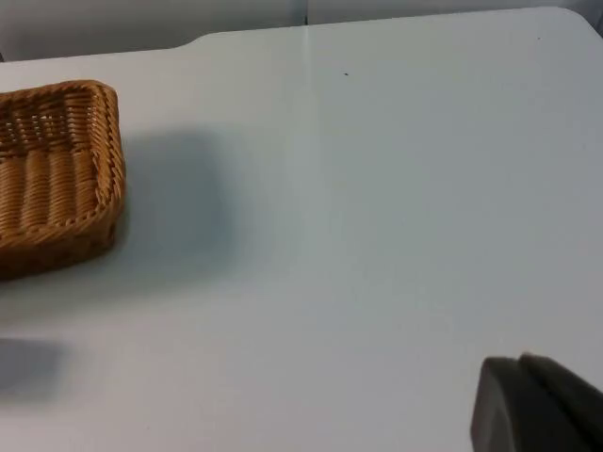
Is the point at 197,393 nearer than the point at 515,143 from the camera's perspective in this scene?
Yes

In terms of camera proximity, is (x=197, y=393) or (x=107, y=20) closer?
(x=197, y=393)

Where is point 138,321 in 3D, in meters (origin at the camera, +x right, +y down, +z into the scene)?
(-0.126, 0.062, 0.452)

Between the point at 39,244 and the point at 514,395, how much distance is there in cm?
42.4

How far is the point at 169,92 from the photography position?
2.131ft

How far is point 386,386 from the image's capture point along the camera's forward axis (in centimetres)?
40.8

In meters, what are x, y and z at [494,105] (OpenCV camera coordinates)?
(0.207, -0.146, 0.618)

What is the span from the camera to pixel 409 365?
41.7 centimetres

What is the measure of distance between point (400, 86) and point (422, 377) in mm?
361

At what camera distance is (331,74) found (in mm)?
665

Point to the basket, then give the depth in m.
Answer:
[57,165], 0.554 m

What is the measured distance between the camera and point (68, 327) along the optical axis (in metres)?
0.451

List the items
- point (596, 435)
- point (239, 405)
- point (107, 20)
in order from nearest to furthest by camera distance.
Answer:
point (596, 435), point (239, 405), point (107, 20)

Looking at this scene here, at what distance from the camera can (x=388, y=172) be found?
0.555 meters

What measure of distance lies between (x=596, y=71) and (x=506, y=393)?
0.665 metres

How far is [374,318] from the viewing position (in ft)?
1.462

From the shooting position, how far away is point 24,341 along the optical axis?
0.444m

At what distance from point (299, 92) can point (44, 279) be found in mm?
333
